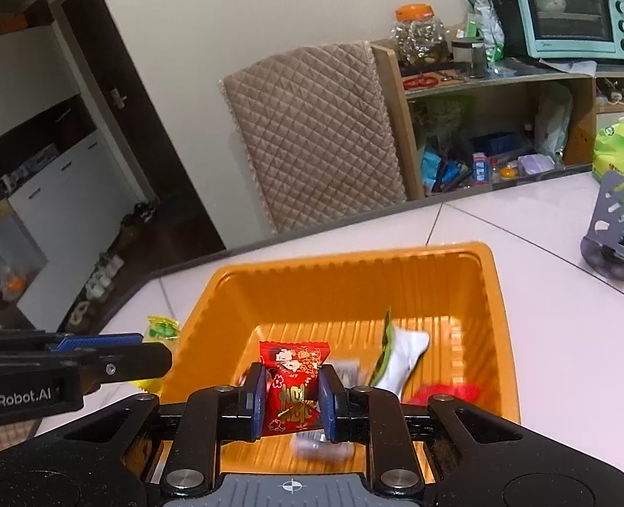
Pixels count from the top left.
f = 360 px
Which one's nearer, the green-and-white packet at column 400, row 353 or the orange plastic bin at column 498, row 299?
the orange plastic bin

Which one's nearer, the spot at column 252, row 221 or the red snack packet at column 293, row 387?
the red snack packet at column 293, row 387

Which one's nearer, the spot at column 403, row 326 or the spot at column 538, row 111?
the spot at column 403, row 326

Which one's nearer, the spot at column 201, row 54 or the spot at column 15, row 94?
the spot at column 201, row 54

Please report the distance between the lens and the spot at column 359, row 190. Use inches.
42.7 inches

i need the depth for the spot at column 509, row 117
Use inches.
44.4 inches

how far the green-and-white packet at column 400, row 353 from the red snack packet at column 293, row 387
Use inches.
6.8 inches

